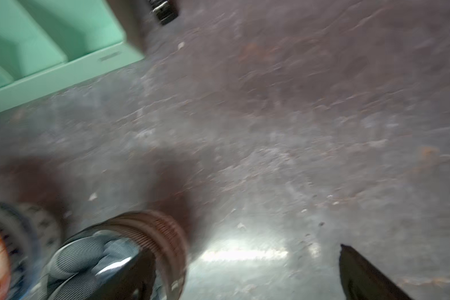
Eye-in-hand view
Q: hand lined up w/ the brown-ribbed bowl located at (x=166, y=234) to within 5 centimetres?
A: no
Q: What's the forward offset of the brown-ribbed bowl located at (x=166, y=234) from the fingertips along the tool axis?
A: roughly 7.7 centimetres
Q: Looking down the gripper's axis, how far ahead of the tips is the dark lobed flower-shaped bowl located at (x=91, y=254)?
A: roughly 6.6 centimetres
Q: Which way, and how far, should the hand shift sideways to be centered on the dark lobed flower-shaped bowl located at (x=91, y=254)?
A: left: 15.6 centimetres
